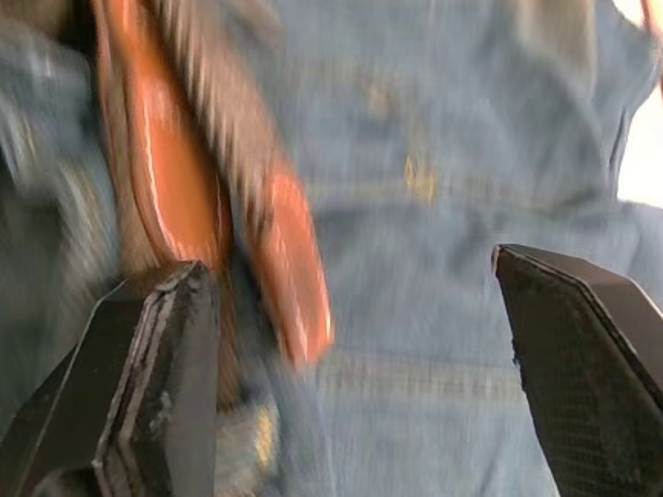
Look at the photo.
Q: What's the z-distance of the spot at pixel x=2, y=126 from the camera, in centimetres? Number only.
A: 9.5
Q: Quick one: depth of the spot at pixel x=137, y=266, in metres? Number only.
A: 0.100
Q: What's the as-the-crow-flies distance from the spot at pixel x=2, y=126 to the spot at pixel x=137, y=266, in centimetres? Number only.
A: 3.1
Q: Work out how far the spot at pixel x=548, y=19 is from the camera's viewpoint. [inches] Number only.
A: 10.3
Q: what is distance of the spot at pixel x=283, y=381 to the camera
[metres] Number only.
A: 0.120
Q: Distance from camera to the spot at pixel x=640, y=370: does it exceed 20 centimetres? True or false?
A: False
